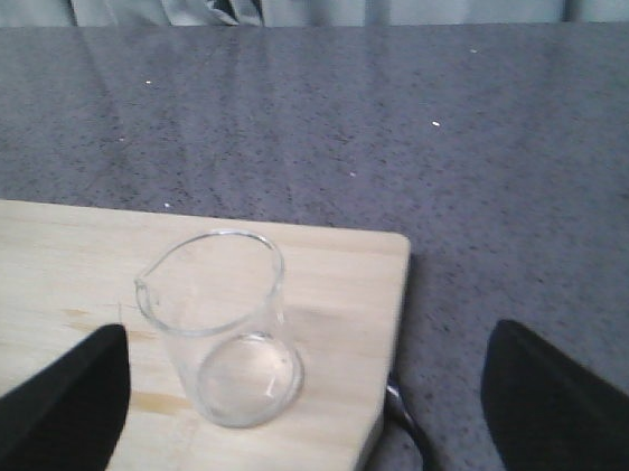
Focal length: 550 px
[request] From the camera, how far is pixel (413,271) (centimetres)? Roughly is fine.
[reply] 28 centimetres.
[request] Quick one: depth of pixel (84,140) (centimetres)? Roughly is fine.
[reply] 43 centimetres.
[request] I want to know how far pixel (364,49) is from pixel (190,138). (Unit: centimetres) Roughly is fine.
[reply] 19 centimetres.
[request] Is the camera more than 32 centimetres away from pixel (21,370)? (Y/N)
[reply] N.
